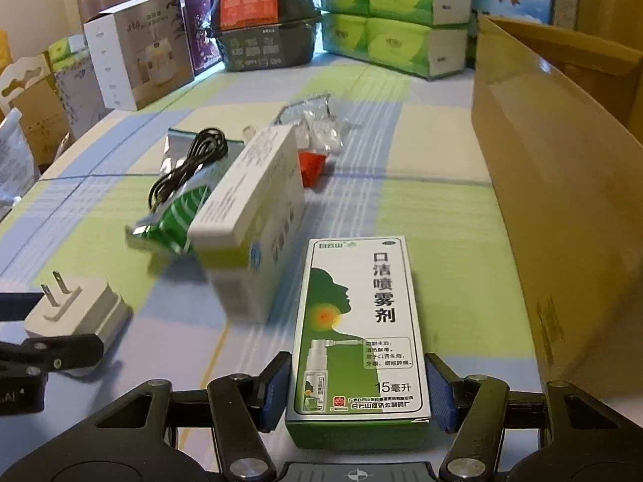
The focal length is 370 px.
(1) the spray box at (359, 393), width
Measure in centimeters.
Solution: approximately 4.8 cm
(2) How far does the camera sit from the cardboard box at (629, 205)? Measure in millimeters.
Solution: approximately 98 mm
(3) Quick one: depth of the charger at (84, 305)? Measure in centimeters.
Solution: approximately 17.7 cm
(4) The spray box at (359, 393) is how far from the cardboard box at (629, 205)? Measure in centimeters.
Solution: approximately 11.4 cm
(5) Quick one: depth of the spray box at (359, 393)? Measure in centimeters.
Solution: approximately 12.5 cm
